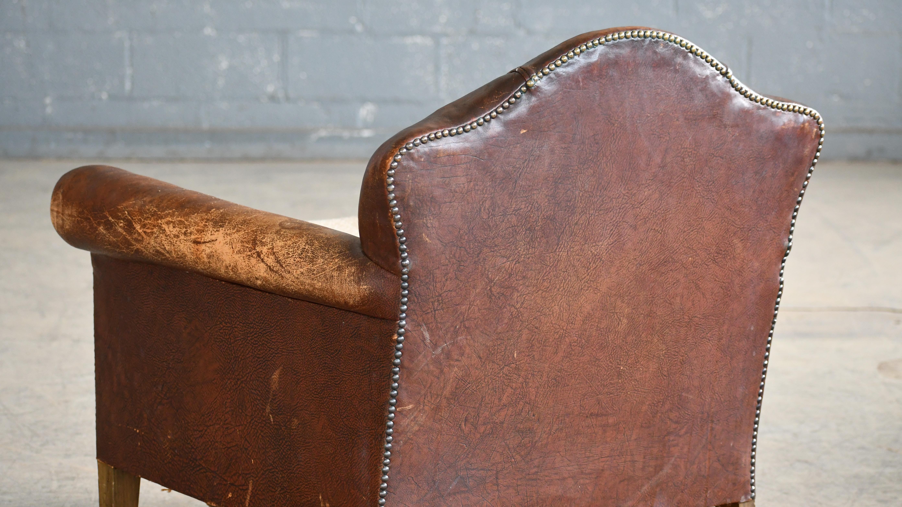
nearest pick (point (620,303), point (373,87)) = point (620,303)
nearest pick (the cinder block at (124,114), point (328,435)) = point (328,435)
point (458,25) depth value = 12.0 ft
the cinder block at (124,114) → point (373,87) length = 2.1 ft
line length point (458,25) to point (620,303) = 8.6 ft
